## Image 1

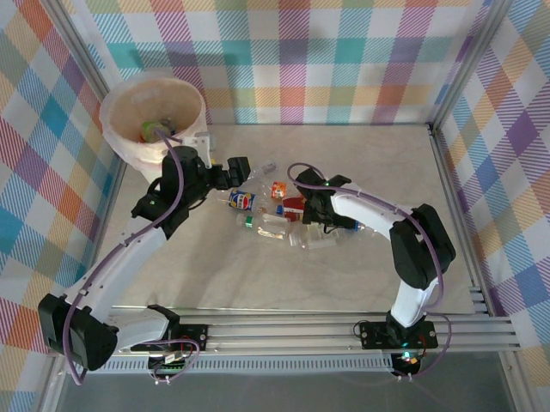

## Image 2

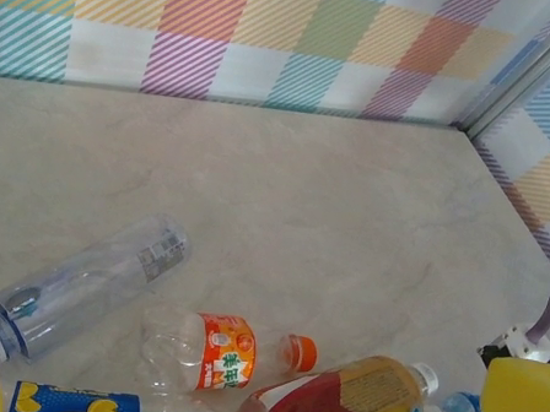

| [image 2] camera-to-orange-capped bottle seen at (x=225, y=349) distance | 13.9 inches |
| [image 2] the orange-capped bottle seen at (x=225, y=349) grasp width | 2.1 inches |
